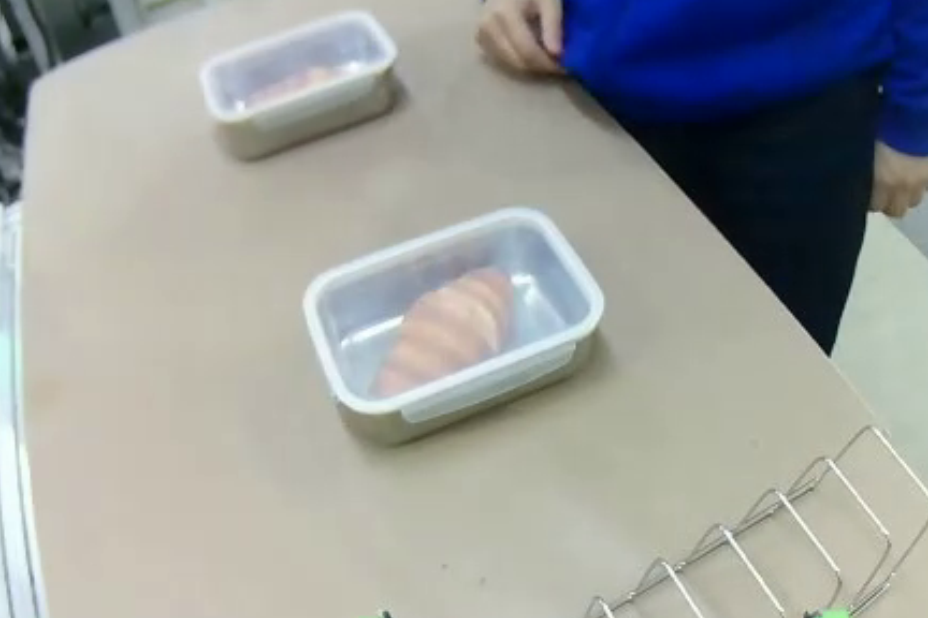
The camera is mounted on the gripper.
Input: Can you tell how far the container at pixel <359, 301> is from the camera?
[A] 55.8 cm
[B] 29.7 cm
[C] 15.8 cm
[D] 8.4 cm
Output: A
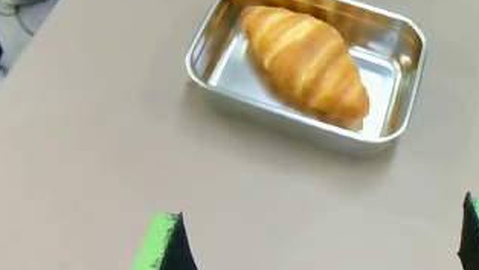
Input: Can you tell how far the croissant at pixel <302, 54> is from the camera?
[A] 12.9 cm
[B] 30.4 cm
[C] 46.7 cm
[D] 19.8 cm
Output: C
